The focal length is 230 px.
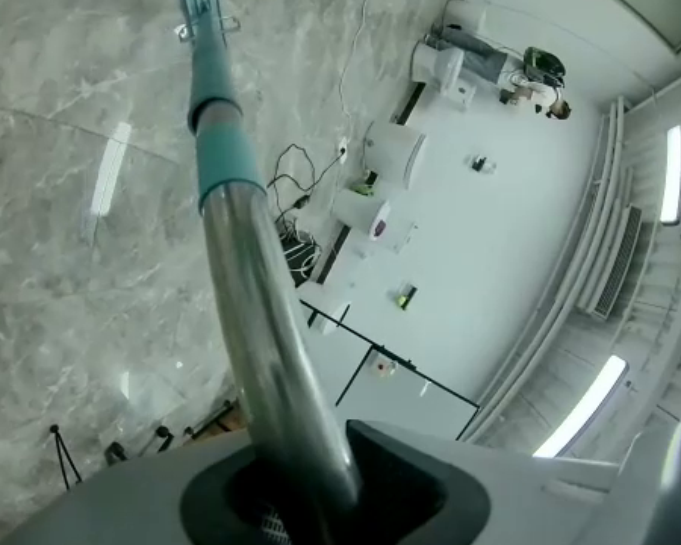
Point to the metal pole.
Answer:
[274, 367]

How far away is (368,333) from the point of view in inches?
103.24

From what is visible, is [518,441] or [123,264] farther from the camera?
[518,441]

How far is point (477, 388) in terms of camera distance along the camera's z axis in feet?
7.626

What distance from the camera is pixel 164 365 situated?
0.818 m

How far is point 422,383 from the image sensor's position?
1.304 meters

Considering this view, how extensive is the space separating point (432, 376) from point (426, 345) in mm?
395

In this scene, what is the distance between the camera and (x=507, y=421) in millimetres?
1937

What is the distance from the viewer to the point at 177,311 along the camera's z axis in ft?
2.633

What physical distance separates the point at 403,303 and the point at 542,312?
1.670 meters

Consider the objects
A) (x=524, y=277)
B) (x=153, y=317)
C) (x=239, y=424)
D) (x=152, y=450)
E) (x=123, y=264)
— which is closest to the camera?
(x=123, y=264)

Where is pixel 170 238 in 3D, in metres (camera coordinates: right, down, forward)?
(-0.552, -0.129, 0.647)

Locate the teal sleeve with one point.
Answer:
(223, 153)

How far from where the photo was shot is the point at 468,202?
238.9cm

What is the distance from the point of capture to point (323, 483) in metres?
0.056

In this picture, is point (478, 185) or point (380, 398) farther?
point (478, 185)

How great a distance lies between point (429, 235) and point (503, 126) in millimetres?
1698

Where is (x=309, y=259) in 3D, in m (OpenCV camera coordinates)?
(-0.180, -0.077, 1.334)

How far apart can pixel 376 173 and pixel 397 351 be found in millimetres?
2006
